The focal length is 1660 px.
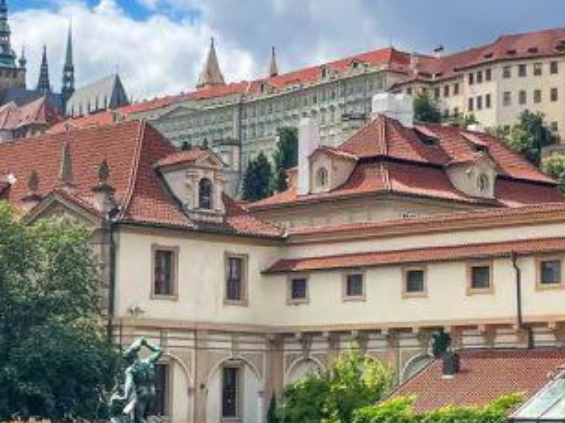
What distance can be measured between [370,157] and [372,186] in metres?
2.17

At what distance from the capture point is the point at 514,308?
51.5 m

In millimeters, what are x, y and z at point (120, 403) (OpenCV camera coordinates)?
(-2797, 3325, 28859)

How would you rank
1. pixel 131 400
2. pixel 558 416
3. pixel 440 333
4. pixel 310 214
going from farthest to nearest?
1. pixel 310 214
2. pixel 440 333
3. pixel 558 416
4. pixel 131 400

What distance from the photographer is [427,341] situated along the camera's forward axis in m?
54.2

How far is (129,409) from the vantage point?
28525 millimetres

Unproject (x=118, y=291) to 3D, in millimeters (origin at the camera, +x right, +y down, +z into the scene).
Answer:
(-5372, 2626, 54710)

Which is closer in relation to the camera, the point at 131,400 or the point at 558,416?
the point at 131,400

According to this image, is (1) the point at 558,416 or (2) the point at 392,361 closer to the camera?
(1) the point at 558,416

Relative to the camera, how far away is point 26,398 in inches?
1877

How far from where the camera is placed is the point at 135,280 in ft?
181

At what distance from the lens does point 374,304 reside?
55541 mm

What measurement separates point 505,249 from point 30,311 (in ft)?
48.7

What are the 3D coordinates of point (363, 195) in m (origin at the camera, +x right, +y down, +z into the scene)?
(3.45, -0.66, 70.42)

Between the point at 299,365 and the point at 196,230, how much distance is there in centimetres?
608

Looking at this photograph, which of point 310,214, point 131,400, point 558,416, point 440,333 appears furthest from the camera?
point 310,214

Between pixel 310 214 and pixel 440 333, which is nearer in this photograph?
pixel 440 333

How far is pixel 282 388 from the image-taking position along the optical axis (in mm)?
58445

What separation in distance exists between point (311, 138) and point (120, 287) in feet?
76.3

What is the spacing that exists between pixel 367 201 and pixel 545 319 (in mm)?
20851

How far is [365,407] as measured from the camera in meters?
52.3

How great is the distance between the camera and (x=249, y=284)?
5884 cm

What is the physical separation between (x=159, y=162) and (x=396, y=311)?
10908 mm
